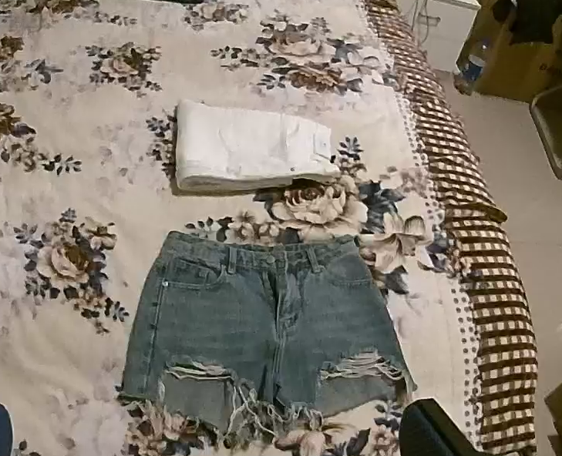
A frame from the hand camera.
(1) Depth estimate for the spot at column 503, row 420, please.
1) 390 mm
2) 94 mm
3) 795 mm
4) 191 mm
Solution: 3
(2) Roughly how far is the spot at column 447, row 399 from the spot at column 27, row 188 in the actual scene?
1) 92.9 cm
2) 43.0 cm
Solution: 1
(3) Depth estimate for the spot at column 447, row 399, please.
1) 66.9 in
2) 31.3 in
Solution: 2
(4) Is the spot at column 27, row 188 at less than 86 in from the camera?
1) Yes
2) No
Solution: 1
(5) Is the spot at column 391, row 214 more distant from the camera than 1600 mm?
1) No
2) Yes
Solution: 1
